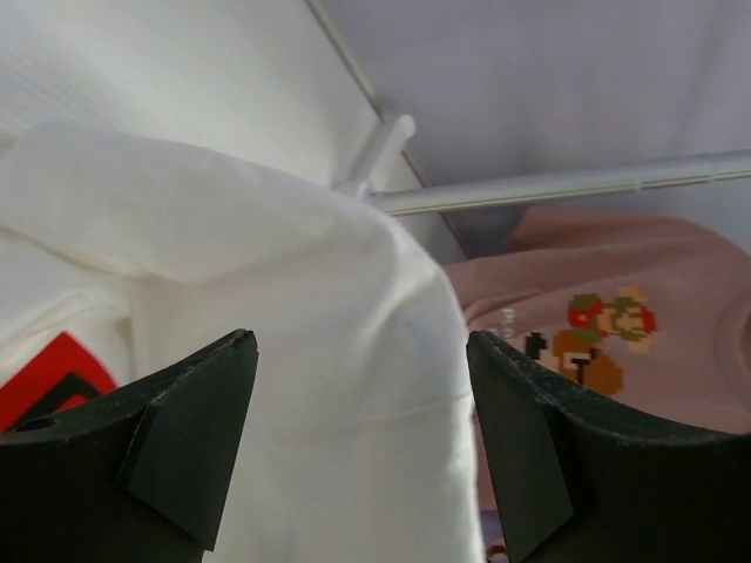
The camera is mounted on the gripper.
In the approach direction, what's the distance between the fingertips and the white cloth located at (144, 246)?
33 mm
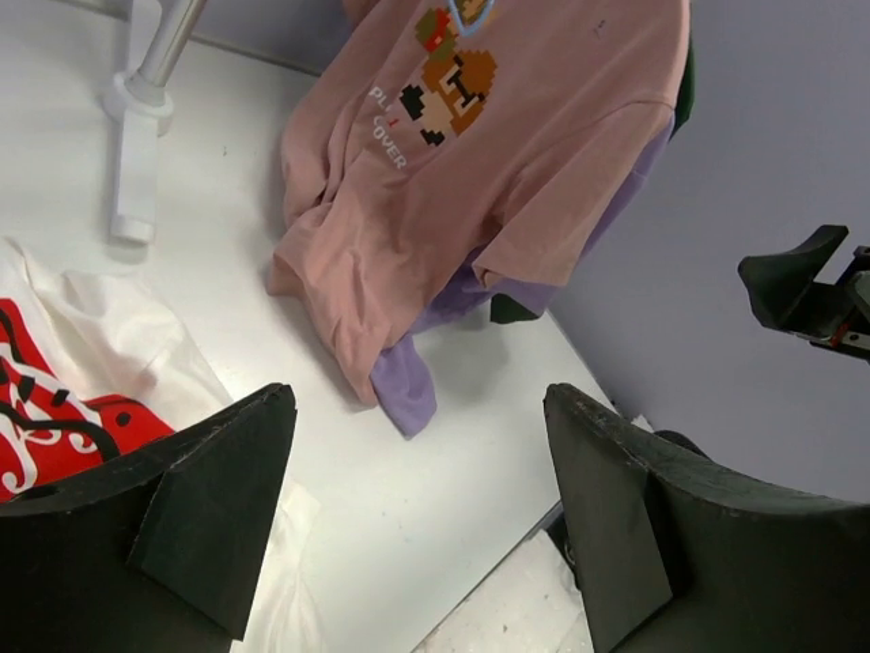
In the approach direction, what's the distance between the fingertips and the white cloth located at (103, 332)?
119 mm
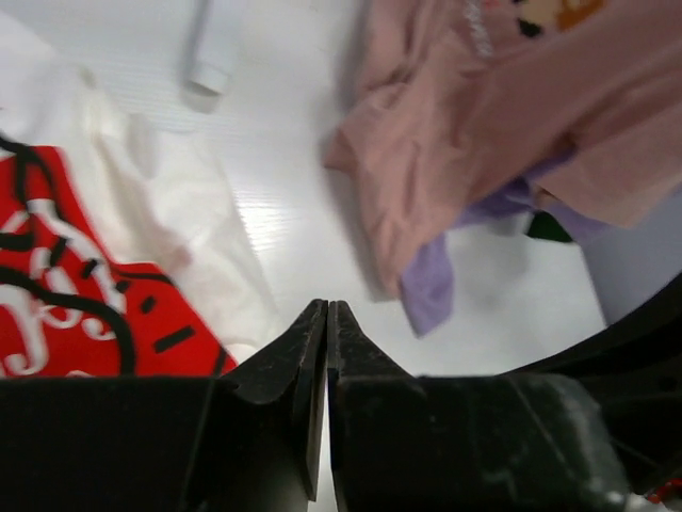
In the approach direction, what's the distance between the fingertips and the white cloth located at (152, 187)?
103 mm
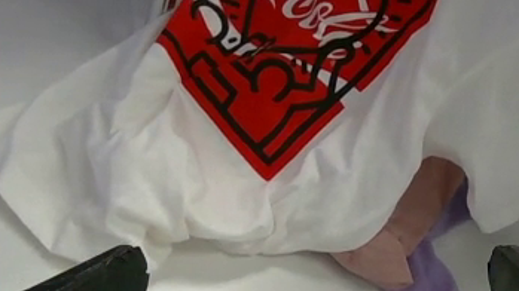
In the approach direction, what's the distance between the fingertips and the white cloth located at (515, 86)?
310 mm
